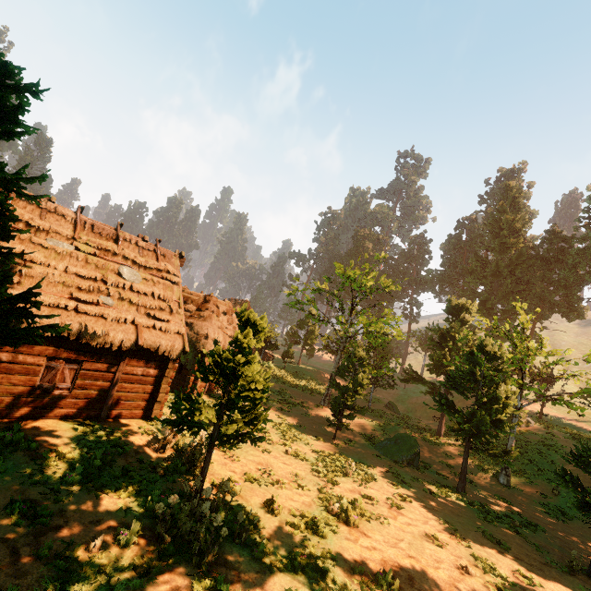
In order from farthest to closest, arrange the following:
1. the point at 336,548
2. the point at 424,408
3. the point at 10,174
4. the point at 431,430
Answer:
the point at 424,408 > the point at 431,430 > the point at 336,548 > the point at 10,174

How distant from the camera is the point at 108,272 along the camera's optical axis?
42.4 feet

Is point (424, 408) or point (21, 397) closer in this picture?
point (21, 397)

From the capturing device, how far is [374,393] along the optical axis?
3900 centimetres

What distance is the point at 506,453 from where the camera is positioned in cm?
1625

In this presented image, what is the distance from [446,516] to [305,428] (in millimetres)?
8984

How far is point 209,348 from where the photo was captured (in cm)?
1861

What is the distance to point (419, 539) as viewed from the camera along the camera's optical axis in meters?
10.6

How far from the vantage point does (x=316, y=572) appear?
24.8 ft

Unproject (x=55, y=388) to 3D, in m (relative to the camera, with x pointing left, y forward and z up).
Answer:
(8.84, 10.91, -3.43)

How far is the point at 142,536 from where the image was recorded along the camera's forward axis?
7.27 m

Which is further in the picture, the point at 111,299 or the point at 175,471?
the point at 111,299

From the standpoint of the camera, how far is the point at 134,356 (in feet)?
41.0

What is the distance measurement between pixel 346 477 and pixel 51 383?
1301 centimetres

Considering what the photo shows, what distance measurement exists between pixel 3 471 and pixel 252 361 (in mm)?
7025

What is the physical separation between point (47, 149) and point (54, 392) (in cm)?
9759

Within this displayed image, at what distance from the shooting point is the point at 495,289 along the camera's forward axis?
45.4m

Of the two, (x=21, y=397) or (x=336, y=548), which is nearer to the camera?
(x=336, y=548)

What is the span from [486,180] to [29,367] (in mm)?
73387

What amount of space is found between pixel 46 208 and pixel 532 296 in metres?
50.9

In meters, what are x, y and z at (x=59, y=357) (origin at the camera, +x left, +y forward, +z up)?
(8.58, 10.75, -2.27)

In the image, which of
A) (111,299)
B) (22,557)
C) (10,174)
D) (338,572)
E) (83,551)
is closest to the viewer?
(10,174)

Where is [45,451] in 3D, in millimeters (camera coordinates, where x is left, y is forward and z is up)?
(7548, 8930, -4702)
